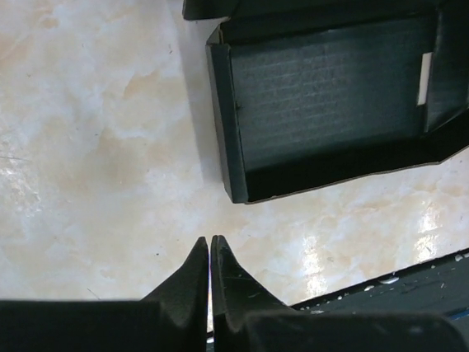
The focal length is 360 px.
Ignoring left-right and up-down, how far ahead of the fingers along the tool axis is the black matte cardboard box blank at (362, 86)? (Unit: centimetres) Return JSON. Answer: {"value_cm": 10}
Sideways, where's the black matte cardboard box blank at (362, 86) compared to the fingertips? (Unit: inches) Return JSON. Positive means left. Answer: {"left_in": -3}
